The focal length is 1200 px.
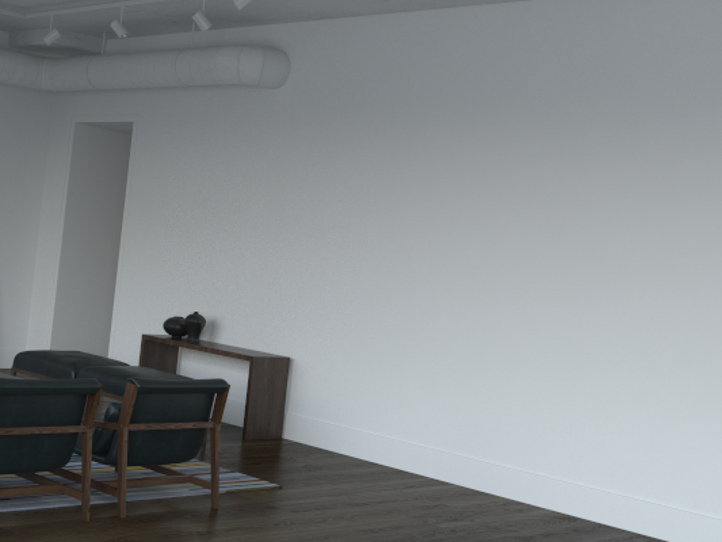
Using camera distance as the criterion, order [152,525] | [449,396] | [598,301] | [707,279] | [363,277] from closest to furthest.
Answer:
[152,525] → [707,279] → [598,301] → [449,396] → [363,277]

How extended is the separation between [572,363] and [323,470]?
178 cm

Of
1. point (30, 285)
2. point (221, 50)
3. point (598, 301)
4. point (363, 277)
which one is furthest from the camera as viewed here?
point (30, 285)

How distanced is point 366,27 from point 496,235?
2.00 m

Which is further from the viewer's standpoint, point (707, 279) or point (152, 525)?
point (707, 279)

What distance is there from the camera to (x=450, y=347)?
26.9 feet

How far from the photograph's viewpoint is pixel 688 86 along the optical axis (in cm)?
714

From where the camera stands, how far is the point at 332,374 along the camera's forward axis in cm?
890

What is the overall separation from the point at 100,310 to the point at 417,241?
4.55 metres

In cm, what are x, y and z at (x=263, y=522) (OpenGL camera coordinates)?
(-51, -131, -632)

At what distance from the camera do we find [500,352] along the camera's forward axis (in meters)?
7.92

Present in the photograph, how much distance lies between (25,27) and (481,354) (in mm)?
5572

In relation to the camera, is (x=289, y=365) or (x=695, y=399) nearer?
(x=695, y=399)

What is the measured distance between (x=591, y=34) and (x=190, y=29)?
391cm

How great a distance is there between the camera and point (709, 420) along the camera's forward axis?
6.95 metres

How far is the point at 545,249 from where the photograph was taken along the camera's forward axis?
7.74 metres

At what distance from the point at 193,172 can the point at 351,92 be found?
1869 millimetres

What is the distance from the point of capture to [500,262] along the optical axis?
7956 millimetres

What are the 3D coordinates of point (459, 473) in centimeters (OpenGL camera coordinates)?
(64, -133, -806)

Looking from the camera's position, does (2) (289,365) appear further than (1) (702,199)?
Yes

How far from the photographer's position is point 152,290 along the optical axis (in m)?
10.4

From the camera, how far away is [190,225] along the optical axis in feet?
33.2

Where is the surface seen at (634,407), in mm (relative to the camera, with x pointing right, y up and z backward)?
(1605, -796, -7259)
